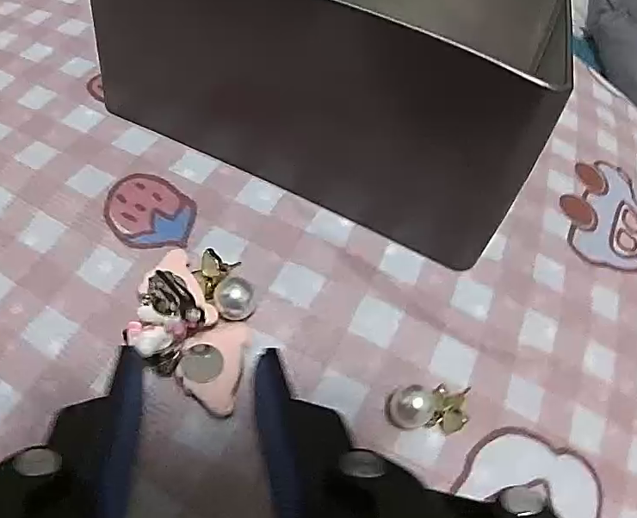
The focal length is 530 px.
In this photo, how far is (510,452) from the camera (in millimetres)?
127

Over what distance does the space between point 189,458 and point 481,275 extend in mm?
100

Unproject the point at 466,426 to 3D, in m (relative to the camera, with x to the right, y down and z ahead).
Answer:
(0.040, 0.042, 0.129)

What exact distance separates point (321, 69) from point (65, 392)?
10.1 cm

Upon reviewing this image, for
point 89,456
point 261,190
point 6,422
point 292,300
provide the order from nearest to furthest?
point 89,456
point 6,422
point 292,300
point 261,190

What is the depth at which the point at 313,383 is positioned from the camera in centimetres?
12.9

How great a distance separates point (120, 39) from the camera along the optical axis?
5.79 inches

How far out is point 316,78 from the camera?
13.1cm

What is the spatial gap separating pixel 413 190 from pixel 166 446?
91mm

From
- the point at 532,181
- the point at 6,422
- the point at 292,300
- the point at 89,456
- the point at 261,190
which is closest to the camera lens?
the point at 89,456

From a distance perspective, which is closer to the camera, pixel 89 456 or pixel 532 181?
pixel 89 456

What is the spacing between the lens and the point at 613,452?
0.131 m

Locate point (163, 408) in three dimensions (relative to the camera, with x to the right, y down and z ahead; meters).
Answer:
(-0.035, 0.035, 0.118)

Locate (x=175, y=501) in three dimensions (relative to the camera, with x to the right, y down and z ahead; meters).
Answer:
(-0.029, 0.053, 0.105)

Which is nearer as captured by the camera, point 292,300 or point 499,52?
point 292,300

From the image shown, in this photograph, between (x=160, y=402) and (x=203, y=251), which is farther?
(x=203, y=251)

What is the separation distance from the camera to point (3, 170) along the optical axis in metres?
0.149

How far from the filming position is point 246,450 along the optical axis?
0.116m

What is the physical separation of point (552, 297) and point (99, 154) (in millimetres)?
153

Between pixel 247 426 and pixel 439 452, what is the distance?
0.048m

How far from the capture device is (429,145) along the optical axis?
13.2 centimetres

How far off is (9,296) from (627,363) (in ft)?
0.611

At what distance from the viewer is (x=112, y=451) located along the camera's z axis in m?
0.078
